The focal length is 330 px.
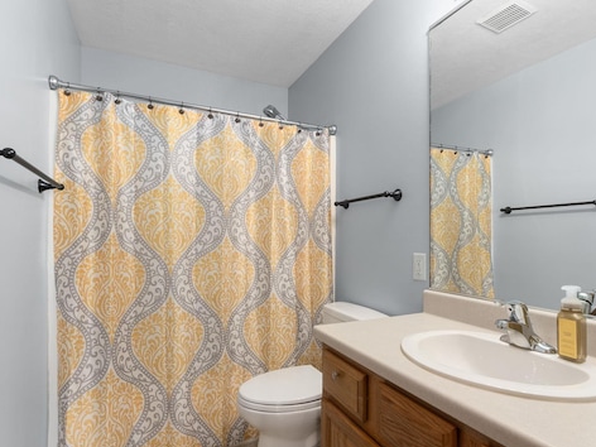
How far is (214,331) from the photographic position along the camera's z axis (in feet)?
5.91

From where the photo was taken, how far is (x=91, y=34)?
2.12m

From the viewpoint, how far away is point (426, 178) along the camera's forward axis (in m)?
1.44

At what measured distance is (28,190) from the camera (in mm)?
1298

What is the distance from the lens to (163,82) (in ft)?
7.95

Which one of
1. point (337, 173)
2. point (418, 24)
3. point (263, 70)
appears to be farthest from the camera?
point (263, 70)

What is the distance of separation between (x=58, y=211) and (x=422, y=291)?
1.68m

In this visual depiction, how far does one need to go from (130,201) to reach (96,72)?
46.2 inches

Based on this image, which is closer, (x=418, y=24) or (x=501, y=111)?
(x=501, y=111)

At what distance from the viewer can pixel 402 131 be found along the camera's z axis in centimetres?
158

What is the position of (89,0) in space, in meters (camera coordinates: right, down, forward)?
(-1.09, -1.16, 1.83)

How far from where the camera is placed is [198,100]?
2514 millimetres

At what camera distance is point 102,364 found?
156 cm

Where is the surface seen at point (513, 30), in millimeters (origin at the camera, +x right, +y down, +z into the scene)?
(738, -654, 1135)

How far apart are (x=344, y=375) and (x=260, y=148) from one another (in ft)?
4.56

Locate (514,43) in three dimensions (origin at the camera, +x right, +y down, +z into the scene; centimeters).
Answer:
(74, -61, 112)

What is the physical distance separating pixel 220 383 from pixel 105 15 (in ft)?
7.07

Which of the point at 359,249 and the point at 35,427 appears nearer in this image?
the point at 35,427

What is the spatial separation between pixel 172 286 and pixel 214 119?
94 cm

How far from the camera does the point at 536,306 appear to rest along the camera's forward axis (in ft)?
3.25

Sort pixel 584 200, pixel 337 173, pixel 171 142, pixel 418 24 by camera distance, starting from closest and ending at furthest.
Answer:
pixel 584 200 < pixel 418 24 < pixel 171 142 < pixel 337 173

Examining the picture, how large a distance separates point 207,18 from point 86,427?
7.21 feet

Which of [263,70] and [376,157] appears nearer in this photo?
[376,157]
